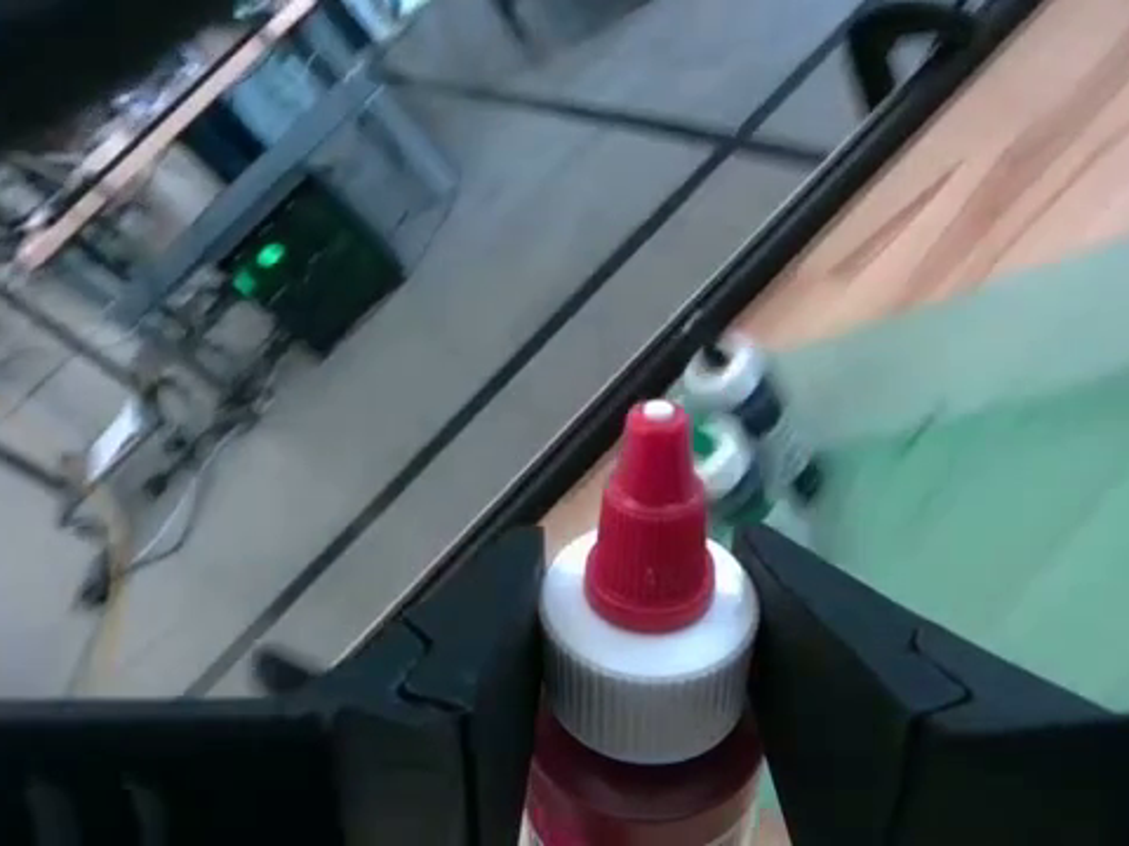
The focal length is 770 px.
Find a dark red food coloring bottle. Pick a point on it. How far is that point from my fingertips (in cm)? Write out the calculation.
Where the fingertips would meet: at (647, 563), depth ≈ 11.0 cm
Dark red food coloring bottle: at (640, 616), depth ≈ 8.6 cm
Forward = object depth - fingertip depth = 8.6 - 11.0 = -2.4 cm
Right of the fingertips ≈ -0.3 cm
Down from the fingertips ≈ 0.2 cm
Distance = √(forward² + right² + down²) = √((-2.4)² + (-0.3)² + 0.2²) = 2.4 cm
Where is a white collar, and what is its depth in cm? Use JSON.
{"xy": [640, 670], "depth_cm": 8.3}
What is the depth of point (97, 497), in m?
2.978
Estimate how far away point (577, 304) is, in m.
2.080
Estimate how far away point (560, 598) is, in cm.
9.1
